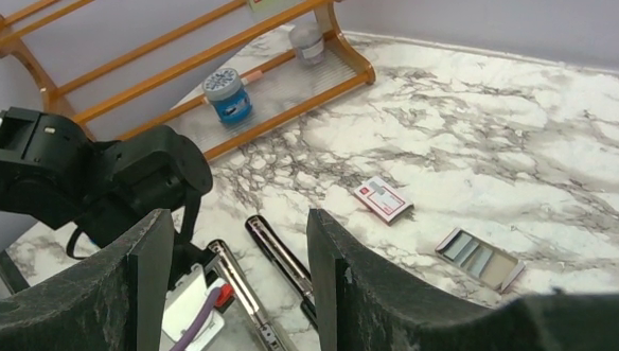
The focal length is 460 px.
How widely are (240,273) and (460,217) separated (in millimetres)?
265

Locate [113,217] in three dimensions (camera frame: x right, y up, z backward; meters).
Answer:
(-0.164, -0.036, -0.370)

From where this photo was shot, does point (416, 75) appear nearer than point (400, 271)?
No

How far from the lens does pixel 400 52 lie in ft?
2.643

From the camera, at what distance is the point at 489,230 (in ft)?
1.737

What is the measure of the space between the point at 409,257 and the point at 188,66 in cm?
40.1

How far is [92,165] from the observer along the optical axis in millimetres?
368

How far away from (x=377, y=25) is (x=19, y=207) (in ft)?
2.263

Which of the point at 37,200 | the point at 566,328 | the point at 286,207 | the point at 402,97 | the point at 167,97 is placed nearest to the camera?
the point at 566,328

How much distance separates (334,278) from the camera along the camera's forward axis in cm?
9.8

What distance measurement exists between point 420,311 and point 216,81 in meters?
0.715

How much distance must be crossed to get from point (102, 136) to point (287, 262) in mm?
482

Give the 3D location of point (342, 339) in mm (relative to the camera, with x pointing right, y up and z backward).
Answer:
(6, -31, -90)

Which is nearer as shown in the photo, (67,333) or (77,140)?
(67,333)

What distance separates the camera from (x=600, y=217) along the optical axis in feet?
1.670

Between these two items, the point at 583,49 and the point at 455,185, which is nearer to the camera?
the point at 455,185

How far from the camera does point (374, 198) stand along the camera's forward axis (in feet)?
1.931

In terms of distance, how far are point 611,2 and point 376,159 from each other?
339 mm

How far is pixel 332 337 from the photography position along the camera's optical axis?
0.103 meters

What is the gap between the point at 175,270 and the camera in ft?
1.330

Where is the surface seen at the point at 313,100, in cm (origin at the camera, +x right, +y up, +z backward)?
(0.4, 12.0, -73.8)

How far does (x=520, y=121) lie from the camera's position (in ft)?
2.055

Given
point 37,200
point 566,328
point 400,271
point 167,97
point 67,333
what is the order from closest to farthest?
point 566,328 < point 67,333 < point 400,271 < point 37,200 < point 167,97
